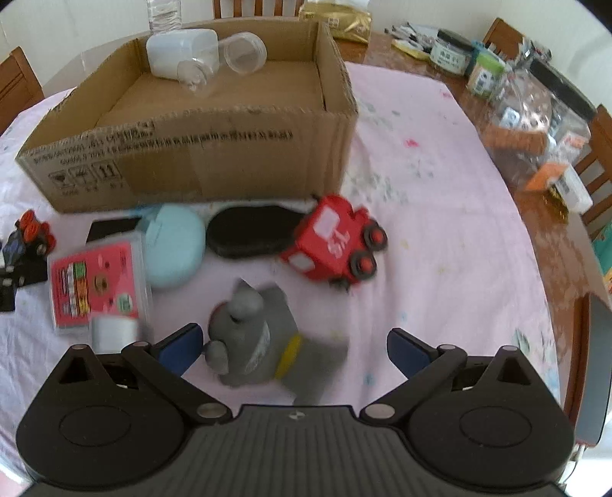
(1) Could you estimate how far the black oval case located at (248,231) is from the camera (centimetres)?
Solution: About 17.9 centimetres.
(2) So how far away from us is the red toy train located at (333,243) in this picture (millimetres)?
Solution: 150 millimetres, roughly.
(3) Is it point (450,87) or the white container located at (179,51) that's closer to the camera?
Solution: the white container located at (179,51)
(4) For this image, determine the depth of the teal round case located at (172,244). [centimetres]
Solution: About 16.1 centimetres.
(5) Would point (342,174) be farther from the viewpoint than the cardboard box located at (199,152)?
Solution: Yep.
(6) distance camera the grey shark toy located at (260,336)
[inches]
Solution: It's about 4.4 inches away.
